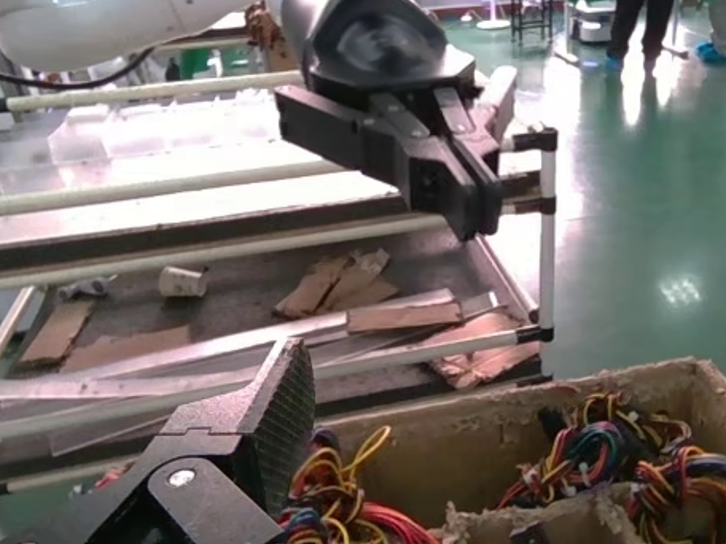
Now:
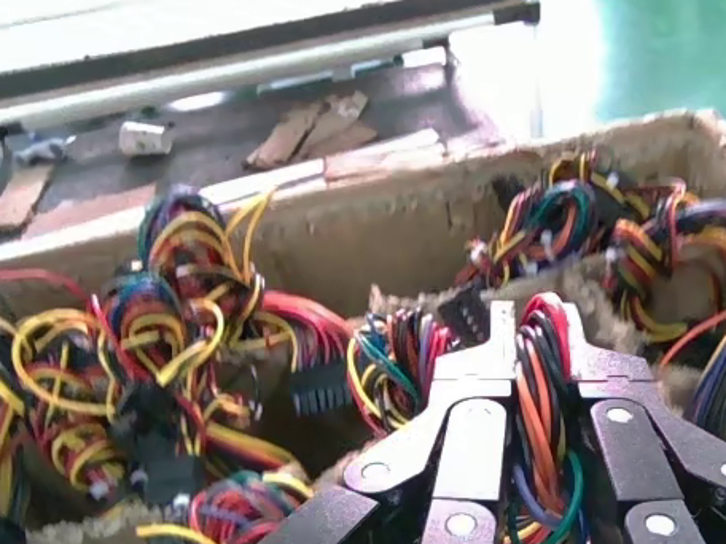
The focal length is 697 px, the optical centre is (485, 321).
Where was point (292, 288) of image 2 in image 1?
[373, 490]
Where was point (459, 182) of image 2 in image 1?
[512, 409]
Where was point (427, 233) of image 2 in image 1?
[483, 446]
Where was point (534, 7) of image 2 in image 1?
[550, 200]
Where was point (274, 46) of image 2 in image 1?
[322, 225]
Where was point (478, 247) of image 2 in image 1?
[530, 470]
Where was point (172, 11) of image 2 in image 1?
[235, 189]
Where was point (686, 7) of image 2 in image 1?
[677, 175]
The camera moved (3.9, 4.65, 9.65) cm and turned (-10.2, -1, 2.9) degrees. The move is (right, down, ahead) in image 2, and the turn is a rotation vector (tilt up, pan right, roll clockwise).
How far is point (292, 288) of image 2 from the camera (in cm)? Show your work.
Same point in image 1: (373, 490)
Lens distortion: small
Corrected for the turn = (373, 490) rotated by (10.2, 1, -2.9) degrees = (394, 367)
Parallax in x = 394 − 292 = 102 px
Pixels from centre = 394 − 485 = -91 px
Depth = (focal length × move right − pixels from centre × move ahead) ÷ parallax = (697 × 3.9 − (-91) × 9.65) ÷ 102 = (2718.3 − (-878.15)) ÷ 102 = 3596.45 ÷ 102 = 35.3 cm
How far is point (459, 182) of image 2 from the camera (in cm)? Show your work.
Same point in image 1: (512, 409)
Lens distortion: small
Corrected for the turn = (512, 409) rotated by (10.2, 1, -2.9) degrees = (525, 283)
Parallax in y = 283 − 182 = 101 px
Pixels from centre = 283 − 321 = -38 px
Depth = (focal length × move down − pixels from centre × move ahead) ÷ parallax = (697 × 4.65 − (-38) × 9.65) ÷ 101 = (3241.05 − (-366.7)) ÷ 101 = 3607.75 ÷ 101 = 35.7 cm
